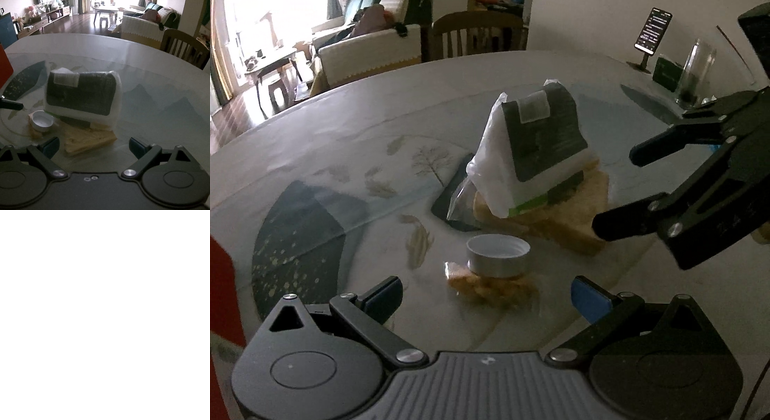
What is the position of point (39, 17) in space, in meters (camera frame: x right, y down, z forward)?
(-1.452, -2.080, 1.933)

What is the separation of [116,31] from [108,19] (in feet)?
5.635

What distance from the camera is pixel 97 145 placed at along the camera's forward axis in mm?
167

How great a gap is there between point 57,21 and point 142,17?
2697 millimetres

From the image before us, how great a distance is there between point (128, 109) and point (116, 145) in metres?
0.077

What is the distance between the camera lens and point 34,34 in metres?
2.150

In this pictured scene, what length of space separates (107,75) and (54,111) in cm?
8.8

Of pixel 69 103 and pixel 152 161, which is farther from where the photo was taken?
pixel 69 103

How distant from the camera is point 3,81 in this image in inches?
10.01

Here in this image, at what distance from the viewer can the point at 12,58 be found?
1.116ft

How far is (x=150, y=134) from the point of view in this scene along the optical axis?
20.7 cm

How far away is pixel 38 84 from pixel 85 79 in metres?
0.177

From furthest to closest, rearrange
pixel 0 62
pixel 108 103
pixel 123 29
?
pixel 123 29
pixel 0 62
pixel 108 103

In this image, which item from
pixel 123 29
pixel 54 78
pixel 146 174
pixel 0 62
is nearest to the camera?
pixel 146 174

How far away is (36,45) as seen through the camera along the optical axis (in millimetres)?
393

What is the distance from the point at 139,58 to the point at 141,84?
4.62 inches

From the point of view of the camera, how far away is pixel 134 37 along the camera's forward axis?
1503 mm

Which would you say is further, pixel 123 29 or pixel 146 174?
pixel 123 29

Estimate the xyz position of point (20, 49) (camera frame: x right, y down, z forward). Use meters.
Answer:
(-0.349, -0.240, 0.378)

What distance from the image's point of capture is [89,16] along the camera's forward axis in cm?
316.6

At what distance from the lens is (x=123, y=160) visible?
176 mm

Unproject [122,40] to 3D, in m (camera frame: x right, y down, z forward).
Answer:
(0.071, -0.251, 0.421)

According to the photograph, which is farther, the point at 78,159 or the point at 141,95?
the point at 141,95
